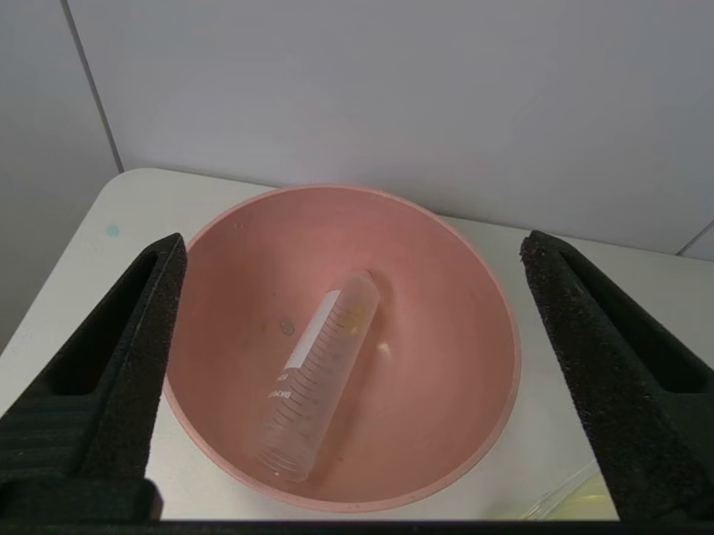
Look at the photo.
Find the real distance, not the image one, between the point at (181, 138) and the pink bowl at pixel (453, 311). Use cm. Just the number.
20.9
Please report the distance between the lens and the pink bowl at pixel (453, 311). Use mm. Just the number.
242
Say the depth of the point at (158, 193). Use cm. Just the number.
32.3
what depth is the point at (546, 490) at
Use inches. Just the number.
9.7
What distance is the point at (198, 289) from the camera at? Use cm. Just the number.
21.8
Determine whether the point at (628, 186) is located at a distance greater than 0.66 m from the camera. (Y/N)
N.
